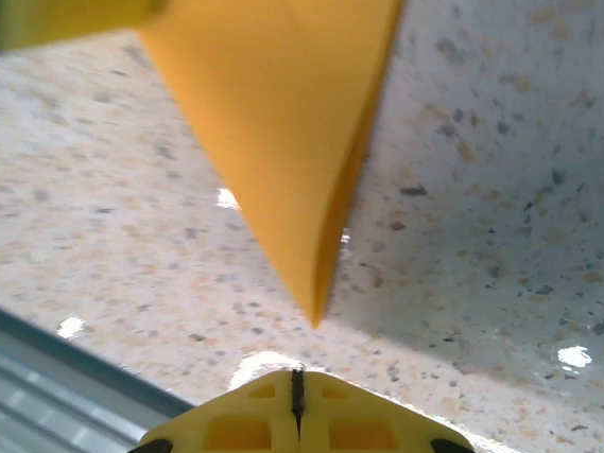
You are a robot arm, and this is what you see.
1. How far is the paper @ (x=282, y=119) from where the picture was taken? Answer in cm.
9.8 centimetres.
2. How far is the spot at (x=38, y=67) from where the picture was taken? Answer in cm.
12.2 centimetres.
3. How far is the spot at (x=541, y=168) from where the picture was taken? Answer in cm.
8.2 centimetres.
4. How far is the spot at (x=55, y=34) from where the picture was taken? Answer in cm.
7.6 centimetres.
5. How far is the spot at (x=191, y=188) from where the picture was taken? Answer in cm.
11.6 centimetres.
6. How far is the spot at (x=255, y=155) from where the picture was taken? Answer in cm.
10.4 centimetres.
